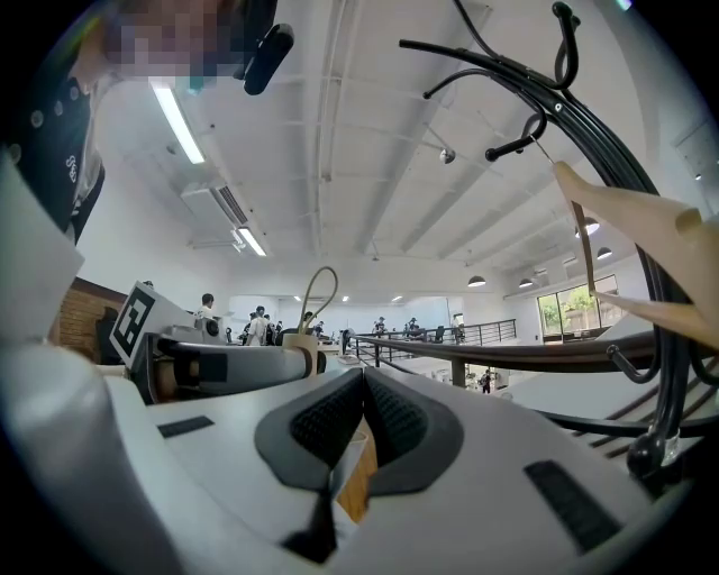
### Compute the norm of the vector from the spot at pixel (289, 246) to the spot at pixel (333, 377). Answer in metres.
4.8 m

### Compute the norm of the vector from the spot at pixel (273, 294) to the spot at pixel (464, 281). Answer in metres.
6.0 m

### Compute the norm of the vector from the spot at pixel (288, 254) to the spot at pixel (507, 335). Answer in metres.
8.2 m

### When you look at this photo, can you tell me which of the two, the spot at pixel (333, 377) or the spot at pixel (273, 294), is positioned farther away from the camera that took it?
the spot at pixel (273, 294)

